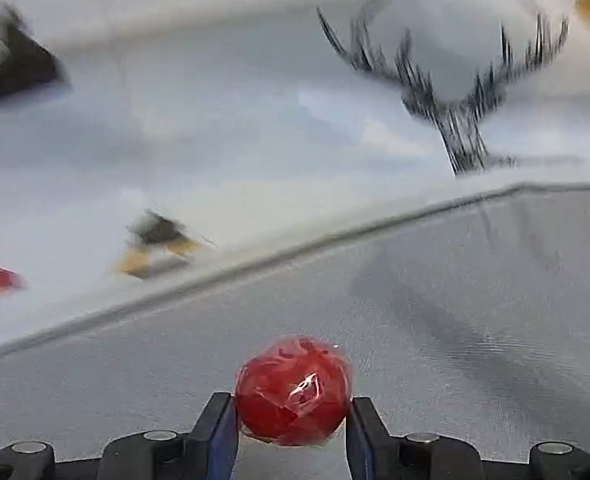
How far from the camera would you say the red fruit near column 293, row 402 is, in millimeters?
I'd estimate 126 millimeters.
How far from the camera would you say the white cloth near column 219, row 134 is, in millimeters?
I'd estimate 400 millimeters.
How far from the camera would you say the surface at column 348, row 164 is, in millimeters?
I'd estimate 406 millimeters.
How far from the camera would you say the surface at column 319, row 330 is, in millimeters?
I'd estimate 296 millimeters.
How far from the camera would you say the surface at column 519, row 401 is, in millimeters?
I'd estimate 242 millimeters.
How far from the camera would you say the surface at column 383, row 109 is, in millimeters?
I'd estimate 418 millimeters.
